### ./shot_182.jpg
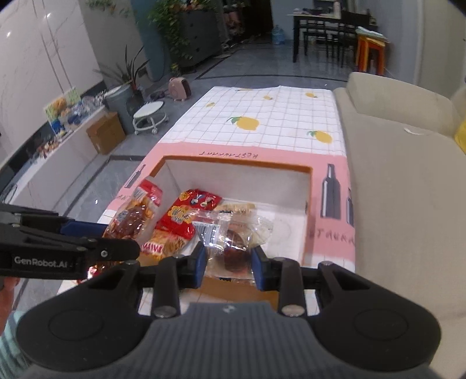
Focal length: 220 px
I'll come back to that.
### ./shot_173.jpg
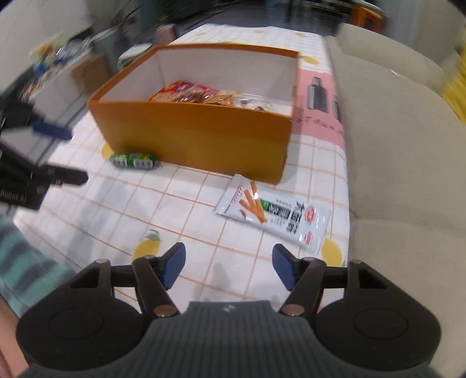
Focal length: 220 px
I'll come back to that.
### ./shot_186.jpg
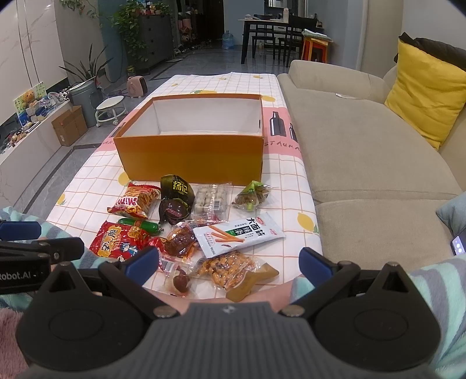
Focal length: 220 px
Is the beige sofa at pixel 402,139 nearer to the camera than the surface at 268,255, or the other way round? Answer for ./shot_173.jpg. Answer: The surface at 268,255.
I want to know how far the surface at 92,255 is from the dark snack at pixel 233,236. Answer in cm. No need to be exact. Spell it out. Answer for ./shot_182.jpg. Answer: Nine centimetres.
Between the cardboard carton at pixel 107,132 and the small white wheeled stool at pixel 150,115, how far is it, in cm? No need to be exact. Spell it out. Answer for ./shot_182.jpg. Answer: Thirty-nine centimetres.
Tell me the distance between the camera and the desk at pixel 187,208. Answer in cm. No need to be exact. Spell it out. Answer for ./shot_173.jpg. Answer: Twenty-eight centimetres.
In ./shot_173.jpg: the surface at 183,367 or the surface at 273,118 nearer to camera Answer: The surface at 183,367.
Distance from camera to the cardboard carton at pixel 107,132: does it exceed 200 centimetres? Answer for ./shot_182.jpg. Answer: No.
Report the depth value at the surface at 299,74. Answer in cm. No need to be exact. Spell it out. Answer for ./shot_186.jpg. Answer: Ninety-five centimetres.
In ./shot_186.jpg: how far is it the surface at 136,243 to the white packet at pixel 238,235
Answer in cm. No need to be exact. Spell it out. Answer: Sixteen centimetres.
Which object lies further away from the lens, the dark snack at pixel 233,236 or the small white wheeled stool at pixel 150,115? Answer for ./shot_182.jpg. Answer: The small white wheeled stool.
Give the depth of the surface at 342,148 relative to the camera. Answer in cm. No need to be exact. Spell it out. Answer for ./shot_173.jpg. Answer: Thirty-four centimetres.
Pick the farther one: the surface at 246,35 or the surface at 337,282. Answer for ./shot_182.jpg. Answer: The surface at 246,35.
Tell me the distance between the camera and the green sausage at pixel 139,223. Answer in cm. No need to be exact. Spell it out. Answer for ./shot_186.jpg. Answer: Thirty-five centimetres.
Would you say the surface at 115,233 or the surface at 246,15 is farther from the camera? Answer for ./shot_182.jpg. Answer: The surface at 246,15.
